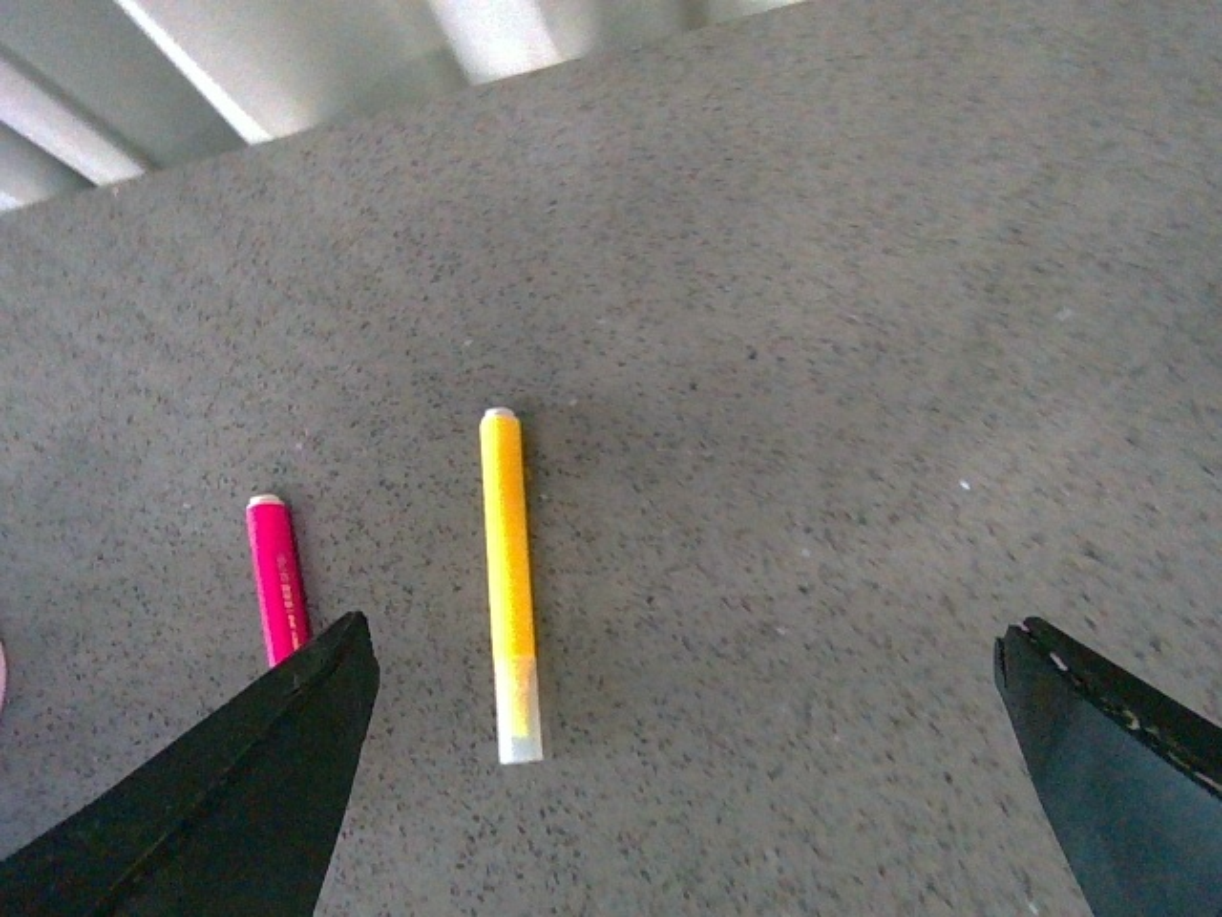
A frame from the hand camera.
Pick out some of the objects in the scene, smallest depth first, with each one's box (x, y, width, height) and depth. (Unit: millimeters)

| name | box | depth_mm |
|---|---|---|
| yellow marker | [479, 409, 63, 355] | 282 |
| pink marker | [246, 495, 65, 172] | 308 |

